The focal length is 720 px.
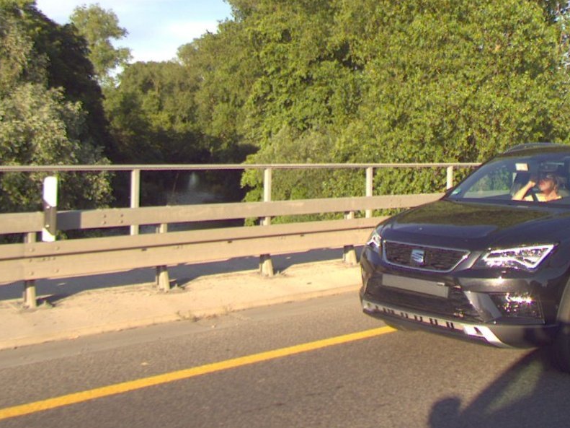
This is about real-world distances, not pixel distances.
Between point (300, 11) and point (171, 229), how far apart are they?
51.4 metres

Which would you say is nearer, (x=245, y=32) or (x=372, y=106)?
(x=372, y=106)

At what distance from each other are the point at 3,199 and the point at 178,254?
130 feet

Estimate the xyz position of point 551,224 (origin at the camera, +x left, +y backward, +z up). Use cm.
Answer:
(-181, -481, -7)

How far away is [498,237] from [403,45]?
29.2 m

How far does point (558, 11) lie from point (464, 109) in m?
9.59

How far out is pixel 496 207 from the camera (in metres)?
5.38

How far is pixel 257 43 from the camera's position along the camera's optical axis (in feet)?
250

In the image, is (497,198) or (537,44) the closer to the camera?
(497,198)

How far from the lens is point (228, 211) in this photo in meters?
7.79

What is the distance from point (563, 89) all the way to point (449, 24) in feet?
17.4

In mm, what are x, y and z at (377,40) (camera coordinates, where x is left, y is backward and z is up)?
(-4327, -32546, 7715)

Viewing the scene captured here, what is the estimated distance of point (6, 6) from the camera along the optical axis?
5055 centimetres

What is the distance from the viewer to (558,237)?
4828 millimetres

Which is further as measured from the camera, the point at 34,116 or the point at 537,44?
the point at 34,116

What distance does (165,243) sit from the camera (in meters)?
7.13

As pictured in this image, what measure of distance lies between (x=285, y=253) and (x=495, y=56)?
20236 millimetres

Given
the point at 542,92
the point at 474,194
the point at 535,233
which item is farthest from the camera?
the point at 542,92

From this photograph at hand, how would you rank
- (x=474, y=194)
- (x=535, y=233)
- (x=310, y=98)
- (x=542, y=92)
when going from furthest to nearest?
1. (x=310, y=98)
2. (x=542, y=92)
3. (x=474, y=194)
4. (x=535, y=233)

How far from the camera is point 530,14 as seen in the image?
24.4m

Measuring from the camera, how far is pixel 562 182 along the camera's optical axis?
6.77m

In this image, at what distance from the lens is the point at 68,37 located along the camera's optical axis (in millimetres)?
64639

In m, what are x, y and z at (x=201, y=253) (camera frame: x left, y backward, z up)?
(0.84, -7.33, -0.38)
